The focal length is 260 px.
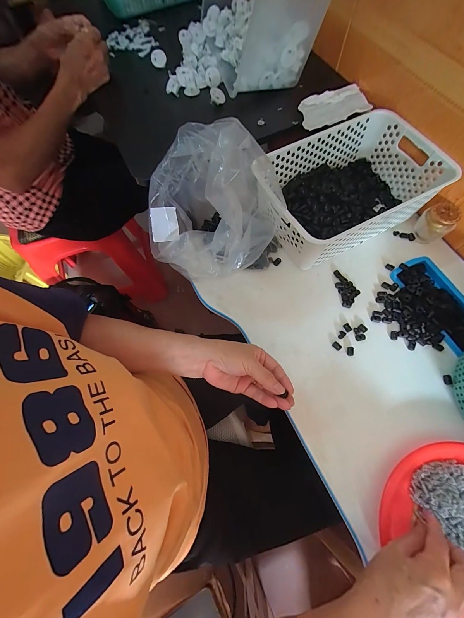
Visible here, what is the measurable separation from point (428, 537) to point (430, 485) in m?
0.08

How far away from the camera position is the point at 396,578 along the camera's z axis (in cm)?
26.5

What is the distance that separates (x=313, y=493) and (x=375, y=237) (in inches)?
19.93

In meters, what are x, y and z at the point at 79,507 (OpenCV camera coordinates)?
(-0.111, 0.145, 0.189)

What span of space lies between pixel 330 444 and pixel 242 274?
0.31 m

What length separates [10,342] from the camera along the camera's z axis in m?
0.21

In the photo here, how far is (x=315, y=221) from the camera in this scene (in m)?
0.51

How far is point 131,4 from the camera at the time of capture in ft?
2.89

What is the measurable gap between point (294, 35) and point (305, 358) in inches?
25.16

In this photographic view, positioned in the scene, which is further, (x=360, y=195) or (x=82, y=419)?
(x=360, y=195)

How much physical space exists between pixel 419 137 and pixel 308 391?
1.719ft

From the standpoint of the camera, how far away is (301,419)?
391 mm

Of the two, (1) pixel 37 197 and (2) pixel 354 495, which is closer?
(2) pixel 354 495

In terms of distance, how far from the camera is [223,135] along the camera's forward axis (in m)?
0.35

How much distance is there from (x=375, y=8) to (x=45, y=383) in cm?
86.6

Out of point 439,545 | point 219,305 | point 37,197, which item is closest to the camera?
point 439,545

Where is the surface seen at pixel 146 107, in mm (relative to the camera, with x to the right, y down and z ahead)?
(-215, -506, 647)

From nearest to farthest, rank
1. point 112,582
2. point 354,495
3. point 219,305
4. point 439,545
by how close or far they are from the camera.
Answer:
1. point 112,582
2. point 439,545
3. point 354,495
4. point 219,305

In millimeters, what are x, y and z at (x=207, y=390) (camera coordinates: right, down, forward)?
(-53, 174, 554)

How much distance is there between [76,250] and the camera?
85.1 cm

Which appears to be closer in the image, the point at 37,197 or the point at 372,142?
the point at 372,142

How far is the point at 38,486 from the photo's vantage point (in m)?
0.16

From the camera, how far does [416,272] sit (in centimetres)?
50.4
